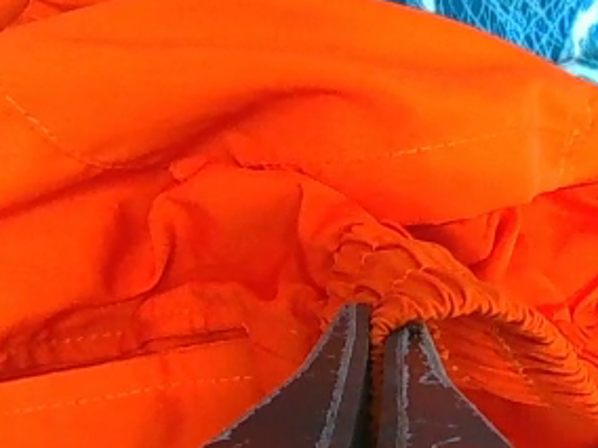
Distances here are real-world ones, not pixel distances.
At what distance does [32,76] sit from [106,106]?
0.017 m

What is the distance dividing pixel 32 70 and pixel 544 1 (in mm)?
130

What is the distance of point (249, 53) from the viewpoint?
0.593 feet

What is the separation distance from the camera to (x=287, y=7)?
186 millimetres

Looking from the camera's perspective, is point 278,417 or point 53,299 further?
point 53,299

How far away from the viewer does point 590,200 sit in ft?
0.768

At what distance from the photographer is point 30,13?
0.803 ft

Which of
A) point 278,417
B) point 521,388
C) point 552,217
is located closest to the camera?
point 278,417

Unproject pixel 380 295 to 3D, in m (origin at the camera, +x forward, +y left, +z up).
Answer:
(0.148, -0.015, -0.013)

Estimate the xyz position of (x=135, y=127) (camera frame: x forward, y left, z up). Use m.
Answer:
(0.183, 0.034, 0.021)

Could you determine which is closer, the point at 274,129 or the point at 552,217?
the point at 274,129

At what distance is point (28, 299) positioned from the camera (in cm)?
19.2

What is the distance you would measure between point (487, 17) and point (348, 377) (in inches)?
5.60

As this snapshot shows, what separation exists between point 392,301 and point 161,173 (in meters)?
0.072

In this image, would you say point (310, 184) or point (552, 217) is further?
point (552, 217)

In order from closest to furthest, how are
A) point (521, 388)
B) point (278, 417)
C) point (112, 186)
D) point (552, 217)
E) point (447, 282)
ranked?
point (278, 417) → point (447, 282) → point (521, 388) → point (112, 186) → point (552, 217)

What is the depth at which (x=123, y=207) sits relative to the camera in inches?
7.58

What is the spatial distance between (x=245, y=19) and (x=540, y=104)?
7.0 cm

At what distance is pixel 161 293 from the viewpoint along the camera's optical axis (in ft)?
0.636

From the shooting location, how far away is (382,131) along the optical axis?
7.08 inches

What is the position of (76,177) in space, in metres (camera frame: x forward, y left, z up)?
(0.188, 0.047, 0.010)

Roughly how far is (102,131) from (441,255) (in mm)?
78

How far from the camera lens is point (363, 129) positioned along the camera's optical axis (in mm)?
180
